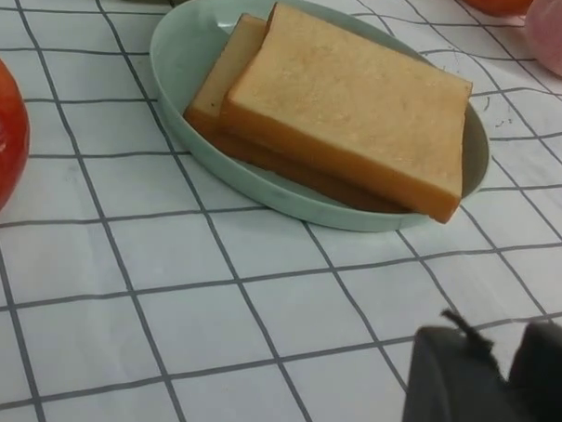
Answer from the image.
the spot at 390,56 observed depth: 18.0 inches
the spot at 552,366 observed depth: 4.3 inches
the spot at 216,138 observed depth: 15.3 inches
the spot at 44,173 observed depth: 13.7 inches
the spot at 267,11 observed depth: 19.6 inches
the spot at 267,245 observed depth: 14.5 inches
